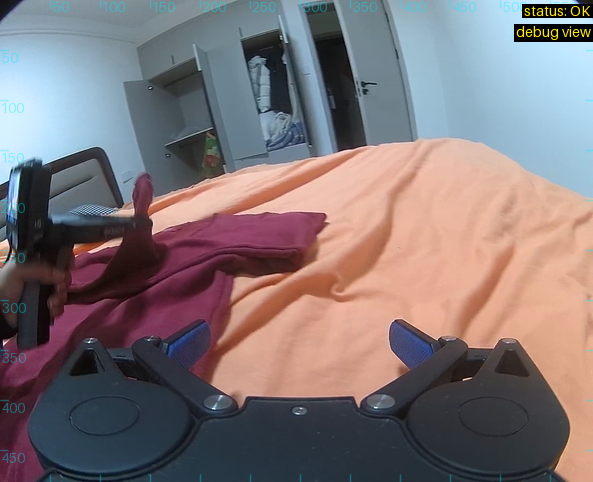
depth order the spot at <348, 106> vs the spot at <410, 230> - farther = The spot at <348, 106>.
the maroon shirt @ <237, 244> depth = 27.5 centimeters.
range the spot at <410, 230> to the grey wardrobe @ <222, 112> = 286.2 centimeters.
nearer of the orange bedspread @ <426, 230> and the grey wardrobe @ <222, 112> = The orange bedspread.
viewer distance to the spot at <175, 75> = 261.4 centimeters.
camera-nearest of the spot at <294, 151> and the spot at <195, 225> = The spot at <195, 225>.
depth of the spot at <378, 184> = 46.3 centimeters.
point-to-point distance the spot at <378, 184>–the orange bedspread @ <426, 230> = 18.5 centimeters.
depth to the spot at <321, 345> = 18.2 centimeters.
